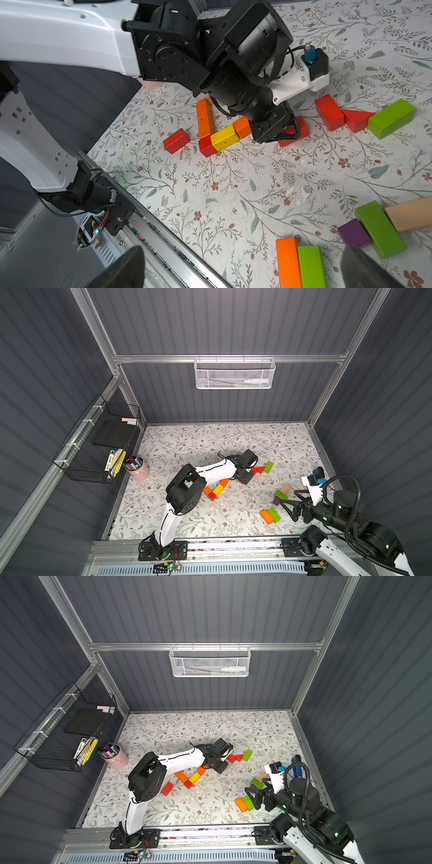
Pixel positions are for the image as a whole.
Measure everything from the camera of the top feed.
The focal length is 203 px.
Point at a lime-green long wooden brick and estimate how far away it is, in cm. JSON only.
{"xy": [391, 118], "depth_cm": 32.6}
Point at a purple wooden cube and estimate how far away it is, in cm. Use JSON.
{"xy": [354, 233], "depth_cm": 27.4}
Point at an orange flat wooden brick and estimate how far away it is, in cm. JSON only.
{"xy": [288, 263], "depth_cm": 28.5}
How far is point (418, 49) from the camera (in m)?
0.399
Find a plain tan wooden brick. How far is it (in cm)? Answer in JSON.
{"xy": [417, 214], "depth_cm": 25.7}
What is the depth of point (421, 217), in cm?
25.4
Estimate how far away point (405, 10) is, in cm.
45.7
